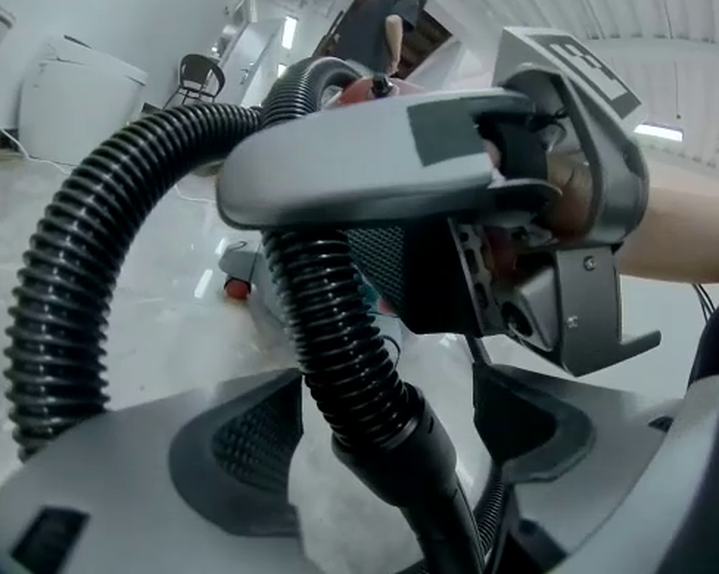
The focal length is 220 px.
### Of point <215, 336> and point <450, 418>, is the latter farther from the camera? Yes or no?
Yes.

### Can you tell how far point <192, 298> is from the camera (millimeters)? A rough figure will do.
Around 348 mm.

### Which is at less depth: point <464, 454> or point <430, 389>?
Point <464, 454>.

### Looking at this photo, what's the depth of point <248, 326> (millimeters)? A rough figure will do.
Around 359 mm.

